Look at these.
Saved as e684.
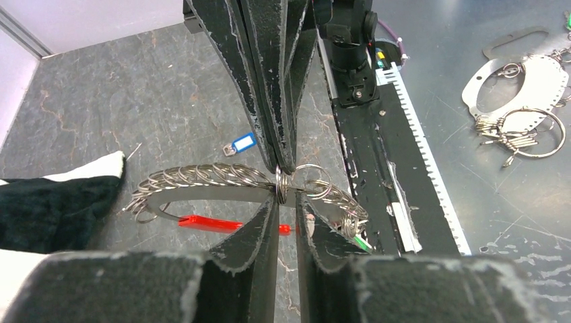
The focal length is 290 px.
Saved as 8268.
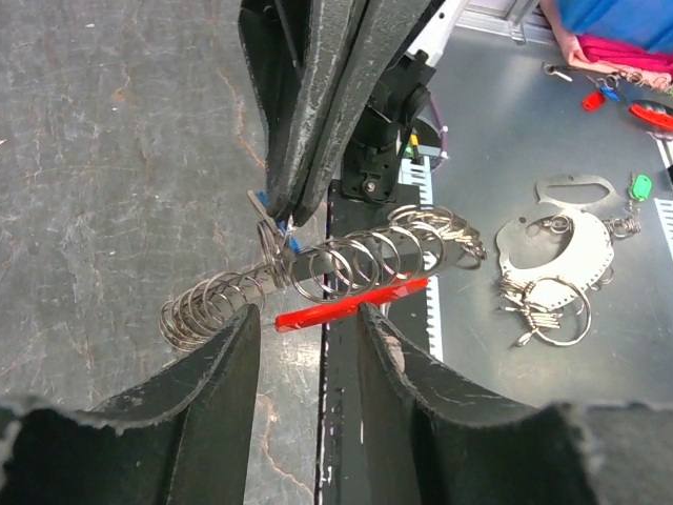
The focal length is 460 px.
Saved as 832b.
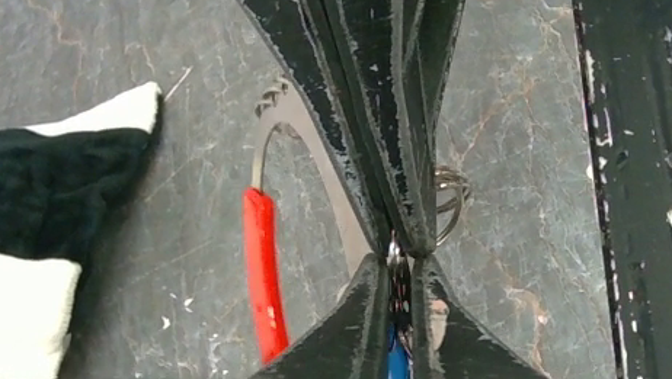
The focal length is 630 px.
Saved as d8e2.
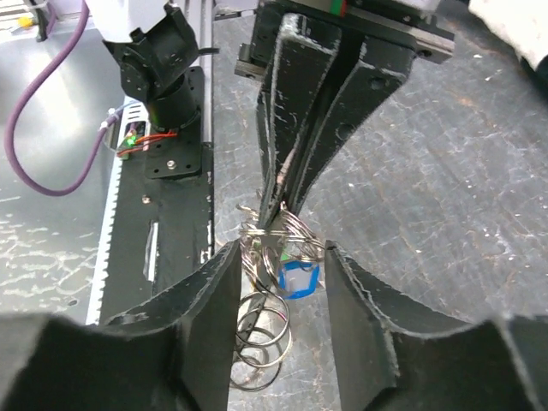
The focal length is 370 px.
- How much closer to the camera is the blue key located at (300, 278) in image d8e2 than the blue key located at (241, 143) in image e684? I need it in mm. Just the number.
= 313
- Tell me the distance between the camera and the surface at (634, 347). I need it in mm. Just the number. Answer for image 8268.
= 549
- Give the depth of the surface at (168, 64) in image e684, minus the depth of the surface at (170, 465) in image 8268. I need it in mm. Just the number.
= 600
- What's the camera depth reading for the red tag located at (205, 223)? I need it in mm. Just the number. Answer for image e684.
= 188
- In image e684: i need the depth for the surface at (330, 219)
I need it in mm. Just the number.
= 164
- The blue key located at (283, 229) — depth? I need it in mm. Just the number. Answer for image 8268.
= 130
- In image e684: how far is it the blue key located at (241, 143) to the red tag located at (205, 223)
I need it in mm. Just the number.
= 332
